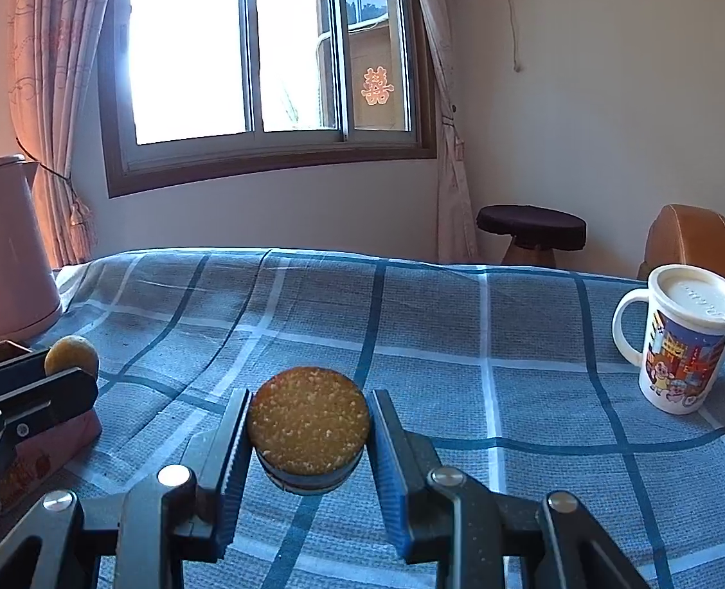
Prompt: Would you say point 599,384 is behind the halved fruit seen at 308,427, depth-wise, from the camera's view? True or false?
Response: True.

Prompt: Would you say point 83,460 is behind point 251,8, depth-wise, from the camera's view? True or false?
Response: False.

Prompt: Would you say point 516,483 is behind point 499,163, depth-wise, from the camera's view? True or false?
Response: False.

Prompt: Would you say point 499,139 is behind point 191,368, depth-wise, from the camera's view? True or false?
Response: True.

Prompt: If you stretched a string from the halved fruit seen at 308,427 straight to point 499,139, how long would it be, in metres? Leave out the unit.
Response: 2.536

